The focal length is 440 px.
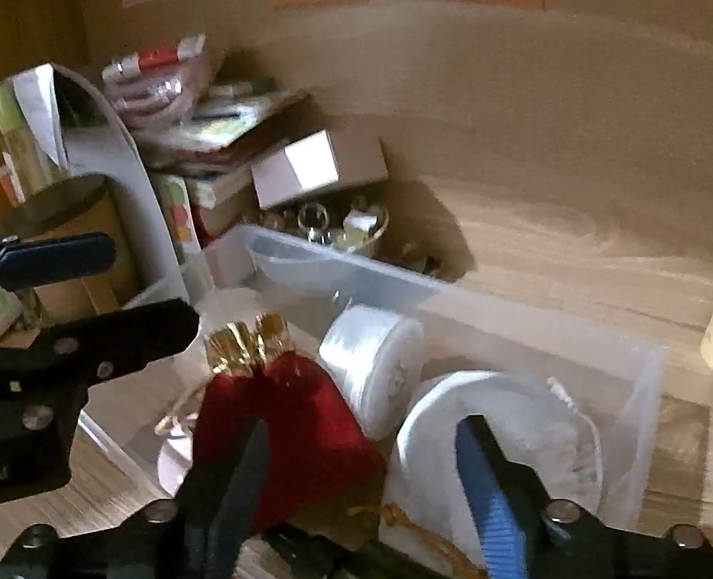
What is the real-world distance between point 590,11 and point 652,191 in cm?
12.8

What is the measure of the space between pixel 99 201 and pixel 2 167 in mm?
192

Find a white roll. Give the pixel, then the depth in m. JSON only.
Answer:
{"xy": [372, 364], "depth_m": 0.194}

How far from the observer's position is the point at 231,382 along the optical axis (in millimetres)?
173

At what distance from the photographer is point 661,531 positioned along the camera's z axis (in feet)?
0.530

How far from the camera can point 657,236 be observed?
26.1 cm

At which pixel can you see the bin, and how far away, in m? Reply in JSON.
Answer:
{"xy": [645, 415], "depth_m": 0.139}

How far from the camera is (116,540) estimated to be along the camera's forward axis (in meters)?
0.062

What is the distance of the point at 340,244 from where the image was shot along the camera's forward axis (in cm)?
29.4

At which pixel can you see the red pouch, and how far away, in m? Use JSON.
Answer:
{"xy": [294, 435], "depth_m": 0.182}

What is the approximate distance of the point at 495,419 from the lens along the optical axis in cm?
16.4

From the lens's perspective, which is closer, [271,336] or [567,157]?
[271,336]

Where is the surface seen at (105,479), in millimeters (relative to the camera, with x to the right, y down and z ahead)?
(-149, 110, 213)

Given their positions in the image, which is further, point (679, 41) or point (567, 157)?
point (567, 157)

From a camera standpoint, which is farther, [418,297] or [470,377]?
[418,297]

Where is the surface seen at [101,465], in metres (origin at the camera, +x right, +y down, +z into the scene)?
(-0.156, 0.105, 0.220)

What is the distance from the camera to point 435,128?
0.989 feet

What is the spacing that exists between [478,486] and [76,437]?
0.857ft

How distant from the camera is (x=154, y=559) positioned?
5.8 centimetres

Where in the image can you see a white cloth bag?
(508, 435)

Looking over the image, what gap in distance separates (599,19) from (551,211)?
14.3cm
